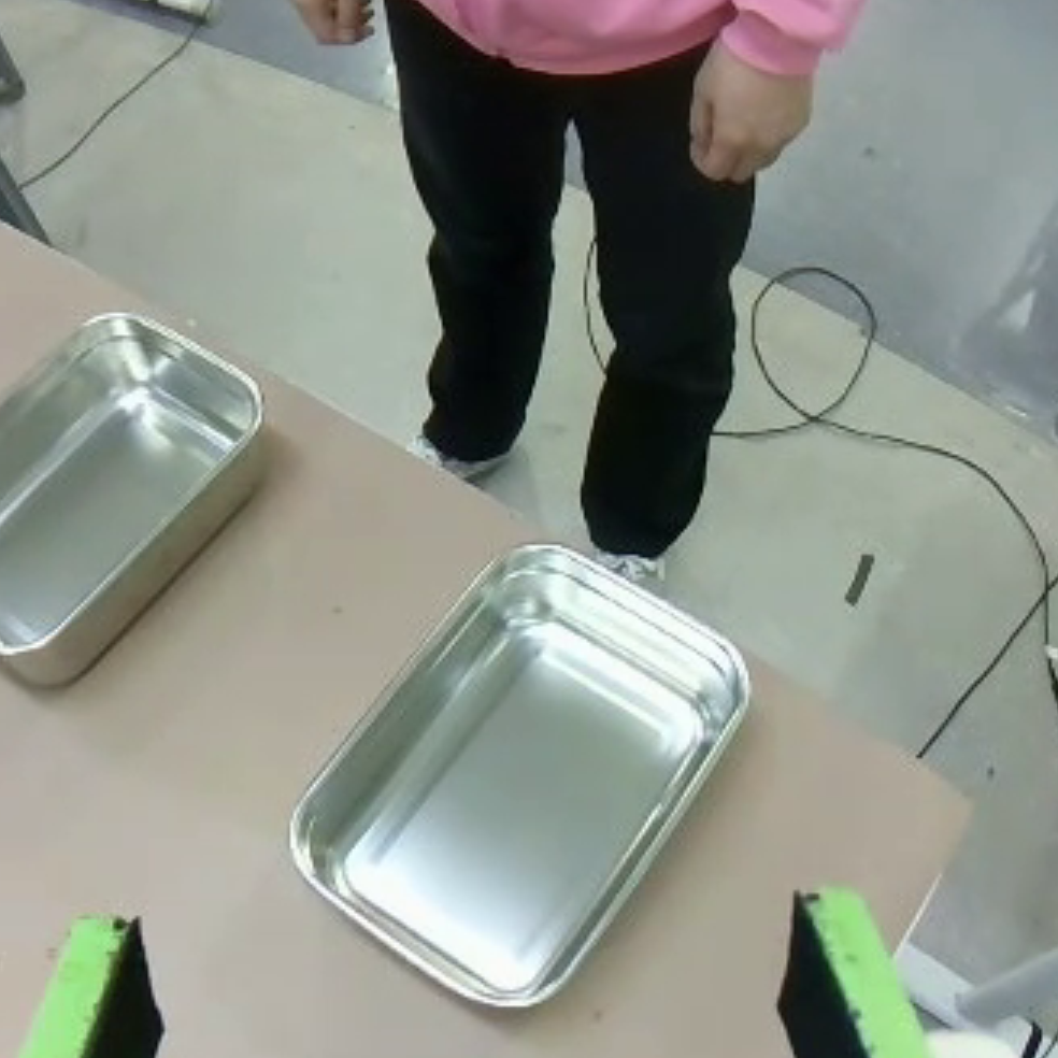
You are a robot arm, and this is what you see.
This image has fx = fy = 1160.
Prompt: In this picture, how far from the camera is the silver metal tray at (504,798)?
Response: 515 mm

